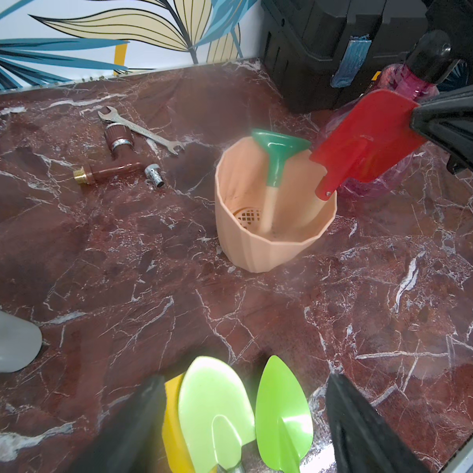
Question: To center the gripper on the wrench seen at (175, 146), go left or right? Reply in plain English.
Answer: With respect to the fingers, the wrench seen at (175, 146) is located on the left.

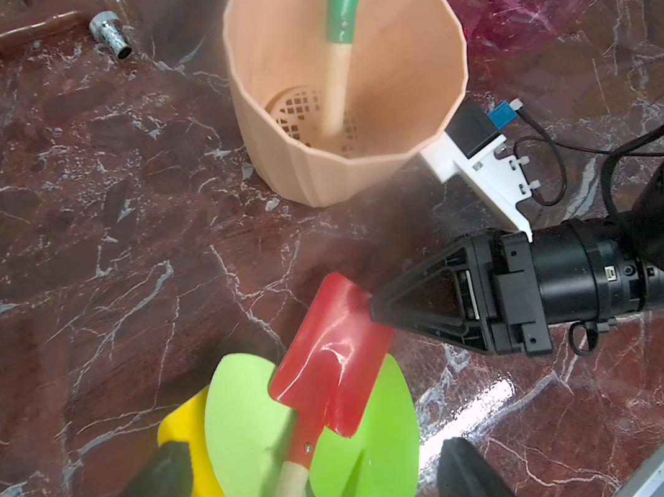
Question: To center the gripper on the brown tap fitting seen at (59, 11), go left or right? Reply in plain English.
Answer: With respect to the fingers, the brown tap fitting seen at (59, 11) is located on the left.

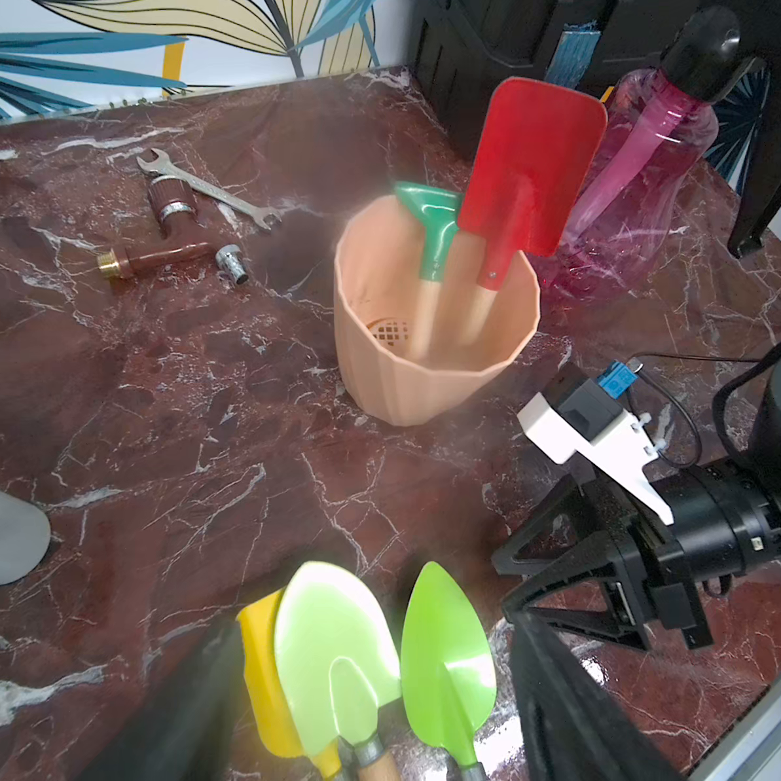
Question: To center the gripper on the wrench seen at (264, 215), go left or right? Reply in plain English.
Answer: With respect to the fingers, the wrench seen at (264, 215) is located on the left.

